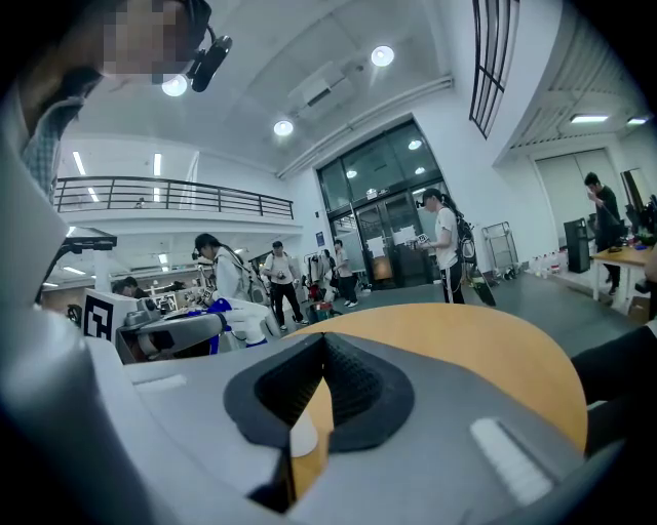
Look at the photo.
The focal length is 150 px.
Q1. What distance is the spot at (277, 183) from the camera at?
A1. 414 cm.

Q2. Guess how far the spot at (352, 230) is from the lens.
A2. 379 cm.

Q3. Estimate depth: the spot at (239, 189).
A3. 328 cm.

Q4. How far off is the spot at (366, 249) from whoever took this picture?
A4. 363 cm.

Q5. How far apart are the spot at (352, 230) and the spot at (277, 183) in real space, point to point?
A5. 258 cm.

